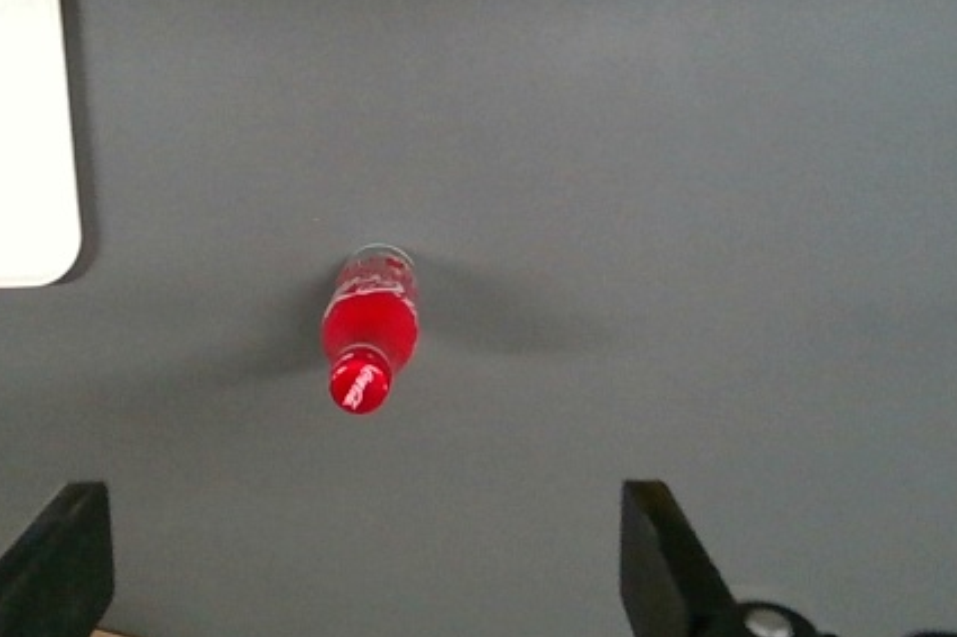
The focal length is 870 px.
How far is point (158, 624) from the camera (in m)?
0.615
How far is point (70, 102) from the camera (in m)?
0.556
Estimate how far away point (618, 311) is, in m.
0.581
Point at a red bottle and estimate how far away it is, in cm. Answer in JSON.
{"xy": [368, 327], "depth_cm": 43.5}
